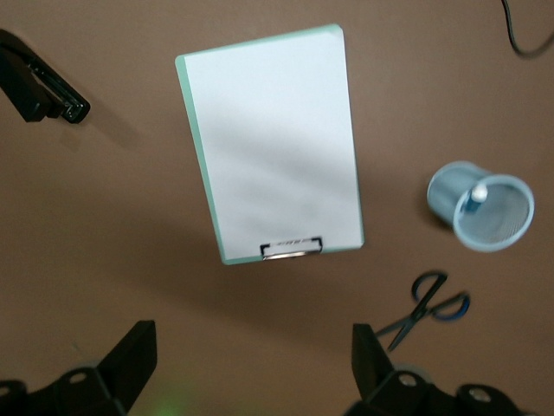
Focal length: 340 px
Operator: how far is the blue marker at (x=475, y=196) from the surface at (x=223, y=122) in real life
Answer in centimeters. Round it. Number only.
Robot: 33
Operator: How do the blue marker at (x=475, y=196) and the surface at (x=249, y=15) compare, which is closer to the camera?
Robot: blue marker at (x=475, y=196)
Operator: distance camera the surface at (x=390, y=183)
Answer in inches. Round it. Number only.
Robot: 19
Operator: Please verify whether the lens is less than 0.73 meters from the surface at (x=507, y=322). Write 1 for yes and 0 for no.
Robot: 1
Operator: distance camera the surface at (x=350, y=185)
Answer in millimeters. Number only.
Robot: 481
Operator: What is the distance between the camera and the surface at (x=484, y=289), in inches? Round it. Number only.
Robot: 20
